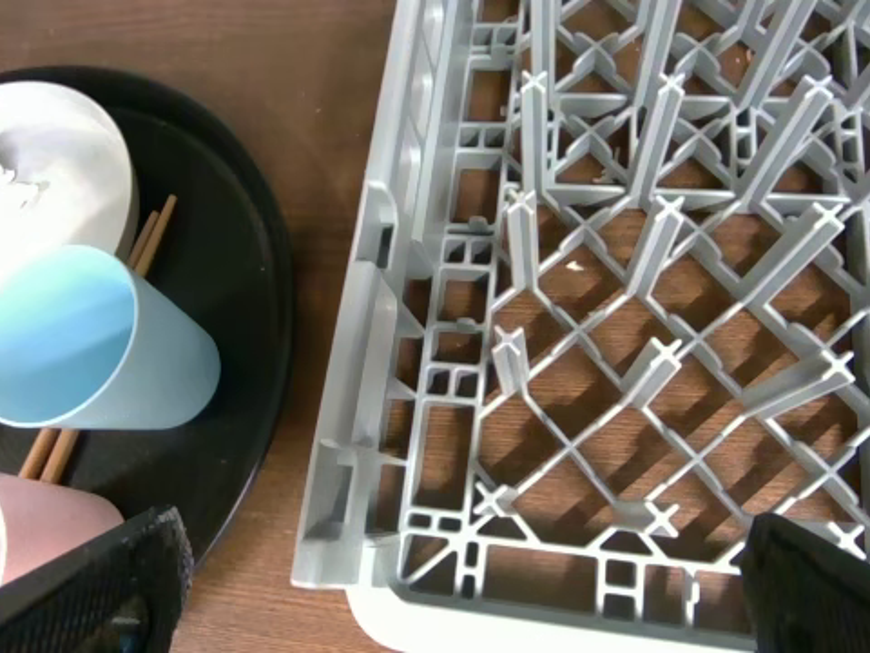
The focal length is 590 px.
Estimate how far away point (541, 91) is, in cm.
23.5
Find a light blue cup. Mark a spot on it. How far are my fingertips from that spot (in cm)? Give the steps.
Where the fingertips would meet: pixel (461, 541), depth ≈ 9.5 cm
Light blue cup: pixel (91, 356), depth ≈ 28.4 cm
Forward = object depth - fingertip depth = 28.4 - 9.5 = 18.9 cm
Right of the fingertips ≈ -18.0 cm
Down from the fingertips ≈ -2.0 cm
Total distance = sqrt(forward^2 + right^2 + down^2) = sqrt(18.9^2 + (-18.0)^2 + (-2.0)^2) = 26.2 cm
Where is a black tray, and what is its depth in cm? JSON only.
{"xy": [187, 468], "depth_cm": 29.9}
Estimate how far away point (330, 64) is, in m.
0.37
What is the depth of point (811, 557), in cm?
7.7
